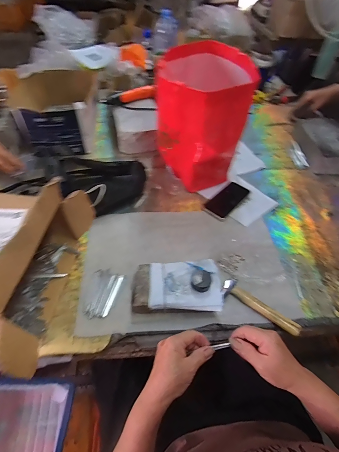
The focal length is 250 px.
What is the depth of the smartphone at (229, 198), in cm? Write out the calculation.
Opposite edges: (211, 214), (241, 186)
Actual size across the line of sight ≈ 11.6 cm
Size in the image = sqrt((241 - 211)^2 + (214 - 186)^2) = 41 px
Distance = focal length * actual size / size in the image = 250 * 11.6 / 41 = 70.7 cm
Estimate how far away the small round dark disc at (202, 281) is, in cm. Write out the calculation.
Opposite edges: (201, 270), (201, 292)
Actual size across the line of sight ≈ 4.4 cm
Size in the image = 292 - 270 = 22 px
Distance = focal length * actual size / size in the image = 250 * 4.4 / 22 = 50.0 cm
